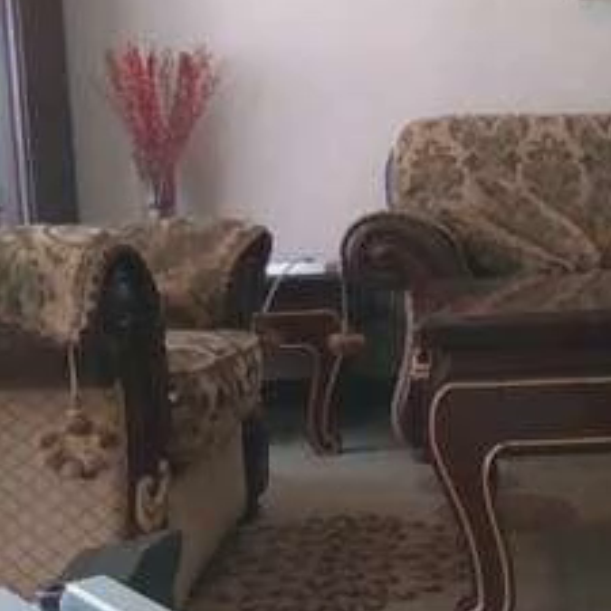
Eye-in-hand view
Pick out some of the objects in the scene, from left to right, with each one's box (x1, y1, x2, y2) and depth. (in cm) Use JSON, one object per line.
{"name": "red dried flower arrangement", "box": [106, 43, 217, 217], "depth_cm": 362.1}
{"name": "wooden side table", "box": [253, 261, 364, 453], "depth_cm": 290.7}

